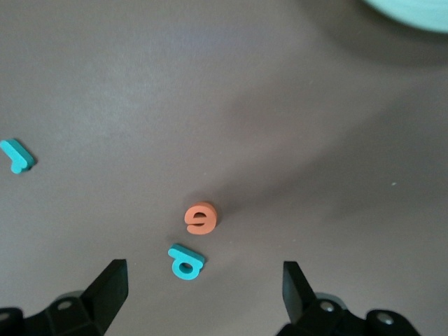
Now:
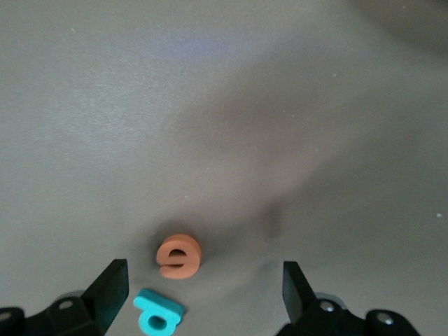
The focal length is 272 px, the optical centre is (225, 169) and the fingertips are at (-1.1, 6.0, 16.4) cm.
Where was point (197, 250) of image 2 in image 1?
[214, 213]
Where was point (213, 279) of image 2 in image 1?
[227, 235]
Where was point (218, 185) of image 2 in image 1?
[228, 164]
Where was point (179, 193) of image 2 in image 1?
[200, 171]
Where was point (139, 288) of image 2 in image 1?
[172, 243]
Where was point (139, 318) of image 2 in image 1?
[172, 264]
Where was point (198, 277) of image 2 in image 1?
[215, 233]
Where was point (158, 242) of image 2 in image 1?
[186, 207]
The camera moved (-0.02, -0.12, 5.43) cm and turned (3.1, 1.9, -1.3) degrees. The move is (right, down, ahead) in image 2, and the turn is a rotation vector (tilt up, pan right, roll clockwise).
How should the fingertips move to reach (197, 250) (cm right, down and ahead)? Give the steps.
Match in image 1: (214, 213)
Lens distortion: small
Corrected for the turn = (214, 213) rotated by (-3.1, -1.9, 1.3) degrees = (204, 228)
Parallax in y = 228 - 250 = -22 px
Pixels from centre = 228 - 169 = 59 px
Depth = (focal length * move down - pixels from centre * move ahead) / parallax = (272 * (-0.12) - 59 * 5.43) / (-22) = (-32.64 - 320.37) / (-22) = -353.01 / (-22) = 16.0 cm
Right of the camera = (x - centre x) * depth / focal length = (197 - 225) * 16.0 / 272 = -1.6 cm
Down from the camera = (y - centre y) * depth / focal length = (250 - 169) * 16.0 / 272 = 4.8 cm
Offset = (right, down, depth) - fingertips = (-1.6, 4.8, 16.0) - (-1.1, 6.0, 16.4) = (-0.5, -1.2, -0.4) cm
Between the fingers? maybe
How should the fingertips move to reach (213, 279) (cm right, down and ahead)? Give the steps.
Match in image 1: (227, 235)
Lens distortion: small
Corrected for the turn = (227, 235) rotated by (-3.1, -1.9, 1.3) degrees = (216, 251)
Parallax in y = 251 - 279 = -28 px
Pixels from centre = 251 - 169 = 82 px
Depth = (focal length * move down - pixels from centre * move ahead) / parallax = (272 * (-0.12) - 82 * 5.43) / (-28) = (-32.64 - 445.26) / (-28) = -477.9 / (-28) = 17.1 cm
Right of the camera = (x - centre x) * depth / focal length = (213 - 225) * 17.1 / 272 = -0.8 cm
Down from the camera = (y - centre y) * depth / focal length = (279 - 169) * 17.1 / 272 = 6.9 cm
Offset = (right, down, depth) - fingertips = (-0.8, 6.9, 17.1) - (-1.1, 6.0, 16.4) = (0.3, 0.9, 0.7) cm
Between the fingers? maybe
